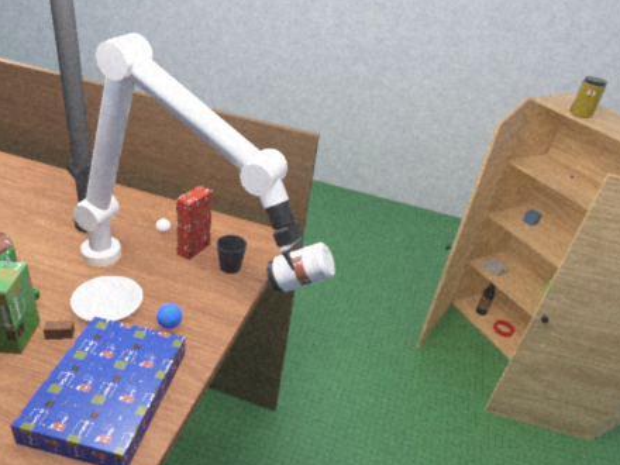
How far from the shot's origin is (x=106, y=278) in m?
1.219

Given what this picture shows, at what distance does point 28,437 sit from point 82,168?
26.44 inches

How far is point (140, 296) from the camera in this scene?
1.184 metres

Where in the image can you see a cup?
(231,259)

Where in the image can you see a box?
[6, 306]

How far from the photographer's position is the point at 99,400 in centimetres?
90.5

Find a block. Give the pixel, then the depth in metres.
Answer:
(58, 330), 1.057 metres

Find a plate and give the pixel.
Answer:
[106, 298]

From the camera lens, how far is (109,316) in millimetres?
1141

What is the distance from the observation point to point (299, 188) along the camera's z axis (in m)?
1.529

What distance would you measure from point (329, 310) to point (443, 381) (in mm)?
649

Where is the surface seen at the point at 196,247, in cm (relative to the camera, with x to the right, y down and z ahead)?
(-30.4, 4.0, 135.8)

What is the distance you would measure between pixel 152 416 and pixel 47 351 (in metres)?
0.286

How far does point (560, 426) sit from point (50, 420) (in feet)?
6.832

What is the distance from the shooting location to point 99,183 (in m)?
1.150

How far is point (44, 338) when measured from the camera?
1068mm

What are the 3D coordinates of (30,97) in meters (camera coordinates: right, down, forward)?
(-0.913, -0.438, 1.635)

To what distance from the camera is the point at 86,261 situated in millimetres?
1271
